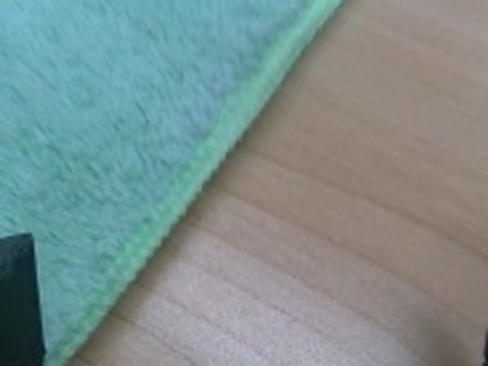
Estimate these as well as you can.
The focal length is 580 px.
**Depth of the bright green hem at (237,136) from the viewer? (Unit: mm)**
Approx. 133 millimetres.

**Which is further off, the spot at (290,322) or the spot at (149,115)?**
The spot at (149,115).

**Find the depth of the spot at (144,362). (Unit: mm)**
Approx. 105 millimetres.

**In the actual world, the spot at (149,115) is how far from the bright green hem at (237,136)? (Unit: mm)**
Approx. 21 millimetres.

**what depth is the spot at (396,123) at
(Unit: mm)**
Approx. 137 millimetres.

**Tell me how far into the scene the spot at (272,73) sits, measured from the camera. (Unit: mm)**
Approx. 143 millimetres.

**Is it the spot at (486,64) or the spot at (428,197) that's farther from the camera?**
The spot at (486,64).

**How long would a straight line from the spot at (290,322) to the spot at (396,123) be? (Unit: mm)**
Approx. 55 millimetres.

